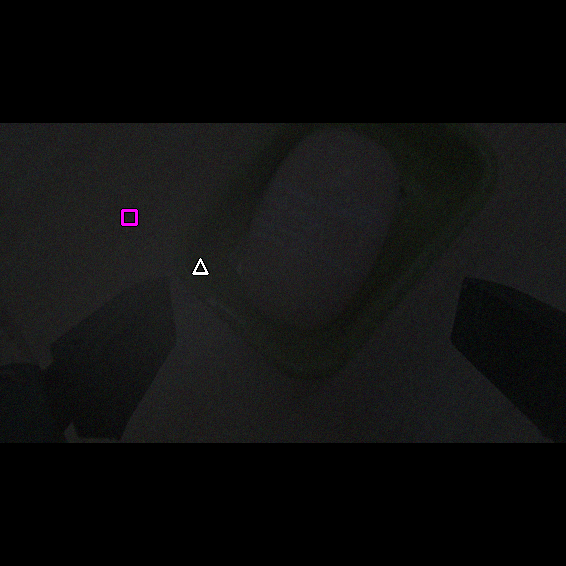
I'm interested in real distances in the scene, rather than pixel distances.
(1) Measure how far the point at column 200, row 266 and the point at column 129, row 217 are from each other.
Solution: Around 6.7 centimeters.
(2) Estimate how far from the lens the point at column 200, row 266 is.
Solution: Around 13.6 centimeters.
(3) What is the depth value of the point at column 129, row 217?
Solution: Around 16.6 centimeters.
